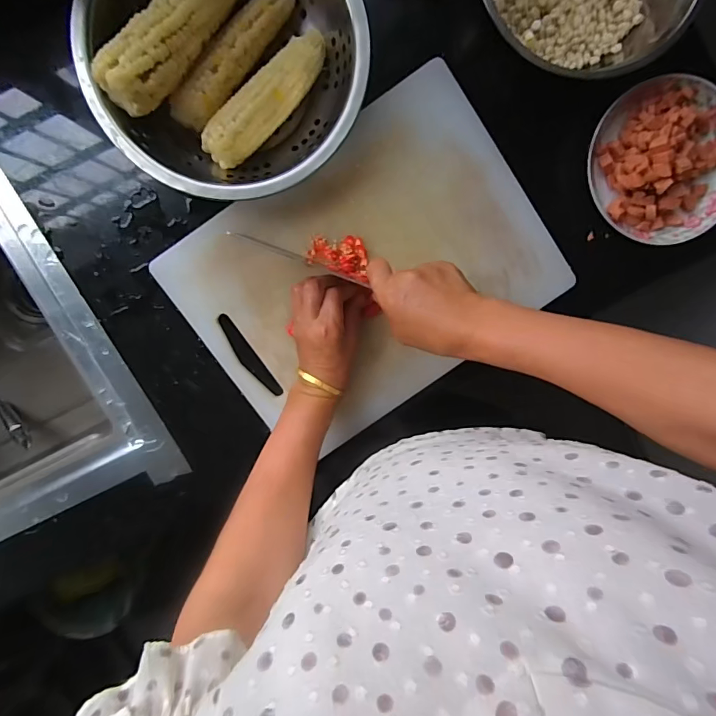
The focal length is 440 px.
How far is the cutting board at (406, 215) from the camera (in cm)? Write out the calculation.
Edges: (220, 367), (507, 162)
Actual span ~ 39.5 cm
Span in pixels = sqrt((507 - 220)**2 + (367 - 162)**2) = 353 px
Depth = focal length * actual span / span in pixels = 440 * 39.5 / 353 = 49.2 cm
